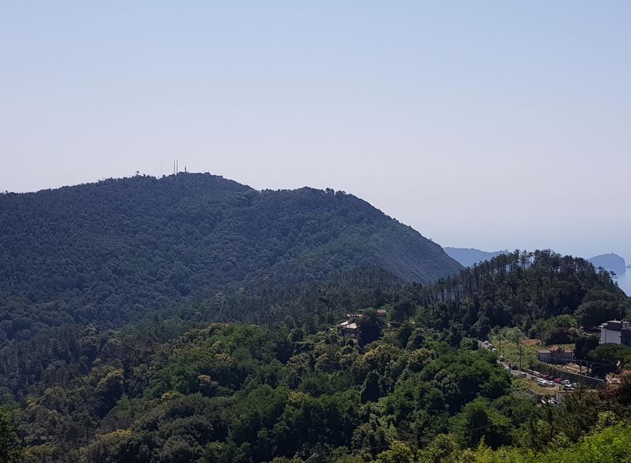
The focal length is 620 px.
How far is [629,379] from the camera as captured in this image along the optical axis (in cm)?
2212

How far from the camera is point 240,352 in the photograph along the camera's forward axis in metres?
71.5

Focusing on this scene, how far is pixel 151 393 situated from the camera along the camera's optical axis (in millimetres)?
67407

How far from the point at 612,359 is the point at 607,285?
78.8 ft

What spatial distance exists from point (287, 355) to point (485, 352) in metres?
27.0

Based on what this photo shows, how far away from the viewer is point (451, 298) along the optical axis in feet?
258

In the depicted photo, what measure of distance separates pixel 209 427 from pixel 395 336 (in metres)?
23.6

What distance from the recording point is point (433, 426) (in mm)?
44363

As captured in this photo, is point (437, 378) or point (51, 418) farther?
point (51, 418)

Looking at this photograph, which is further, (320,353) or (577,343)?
(320,353)

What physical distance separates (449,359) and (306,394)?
45.0 ft

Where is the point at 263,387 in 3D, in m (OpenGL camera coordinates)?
(-4.95, -15.19, -59.84)

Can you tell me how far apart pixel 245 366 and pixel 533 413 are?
127 feet

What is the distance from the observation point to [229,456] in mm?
51805

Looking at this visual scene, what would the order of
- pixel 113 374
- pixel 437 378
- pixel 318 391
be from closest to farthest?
pixel 437 378 < pixel 318 391 < pixel 113 374

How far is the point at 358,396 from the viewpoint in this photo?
188 ft

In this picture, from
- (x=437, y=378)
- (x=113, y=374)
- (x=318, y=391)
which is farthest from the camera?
(x=113, y=374)

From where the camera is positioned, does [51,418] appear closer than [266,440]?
No

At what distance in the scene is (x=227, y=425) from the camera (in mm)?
56081

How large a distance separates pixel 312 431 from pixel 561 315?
28.3 meters

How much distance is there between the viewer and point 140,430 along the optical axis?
183ft

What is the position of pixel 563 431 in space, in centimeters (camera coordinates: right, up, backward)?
(790, -642, -1936)

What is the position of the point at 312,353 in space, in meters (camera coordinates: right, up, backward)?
(-0.23, -14.15, -70.92)
